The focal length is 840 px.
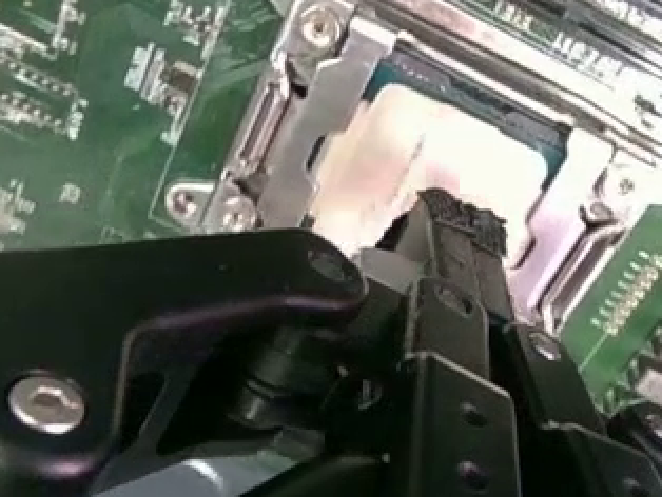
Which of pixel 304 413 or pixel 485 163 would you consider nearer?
pixel 304 413

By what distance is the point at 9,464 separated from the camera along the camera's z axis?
6.5cm

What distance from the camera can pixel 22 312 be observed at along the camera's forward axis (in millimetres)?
79

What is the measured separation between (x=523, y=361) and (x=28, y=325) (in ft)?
0.229

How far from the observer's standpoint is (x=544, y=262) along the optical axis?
0.586 ft

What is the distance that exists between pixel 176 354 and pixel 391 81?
0.094 m

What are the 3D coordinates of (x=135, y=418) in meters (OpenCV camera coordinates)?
(-0.021, 0.019, 0.093)

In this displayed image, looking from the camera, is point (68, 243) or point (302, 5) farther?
point (68, 243)

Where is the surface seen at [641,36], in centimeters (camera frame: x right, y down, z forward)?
(6.0, -4.1, 16.0)

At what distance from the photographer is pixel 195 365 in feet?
0.317

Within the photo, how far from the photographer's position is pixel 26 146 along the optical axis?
7.69 inches

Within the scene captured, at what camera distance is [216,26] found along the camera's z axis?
0.176 meters

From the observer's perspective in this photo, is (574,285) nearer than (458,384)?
No

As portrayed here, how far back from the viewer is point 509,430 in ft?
0.297

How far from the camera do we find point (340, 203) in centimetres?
18.0

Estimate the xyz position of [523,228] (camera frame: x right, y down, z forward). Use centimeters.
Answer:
(4.1, -0.4, 17.5)

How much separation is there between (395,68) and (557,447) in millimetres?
93

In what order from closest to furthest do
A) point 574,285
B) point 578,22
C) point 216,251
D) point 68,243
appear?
point 216,251, point 578,22, point 574,285, point 68,243

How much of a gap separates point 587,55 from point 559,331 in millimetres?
63

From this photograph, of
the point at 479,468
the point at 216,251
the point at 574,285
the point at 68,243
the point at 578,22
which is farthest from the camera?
the point at 68,243

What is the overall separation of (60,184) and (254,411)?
0.112 metres

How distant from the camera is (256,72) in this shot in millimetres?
178

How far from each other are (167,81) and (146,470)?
0.106 m
